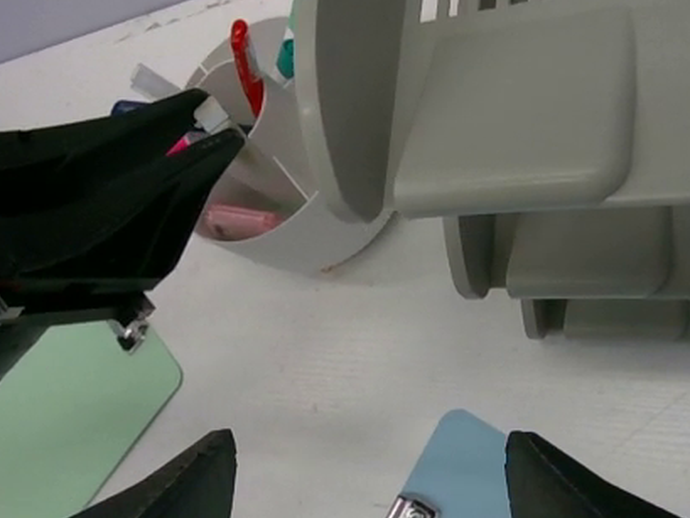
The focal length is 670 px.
### So, is the round white pen organizer near 270,179 currently left of my fingers?
yes

### Advancing 8 inches: do the gripper fingertips pass the round white pen organizer near 270,179?
no

